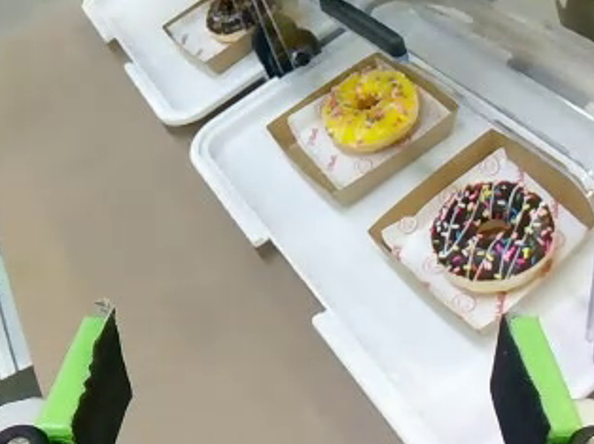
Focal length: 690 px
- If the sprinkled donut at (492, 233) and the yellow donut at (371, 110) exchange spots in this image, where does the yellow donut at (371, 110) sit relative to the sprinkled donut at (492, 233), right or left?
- Right.
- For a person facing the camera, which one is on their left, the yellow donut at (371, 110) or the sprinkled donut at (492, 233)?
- The sprinkled donut.
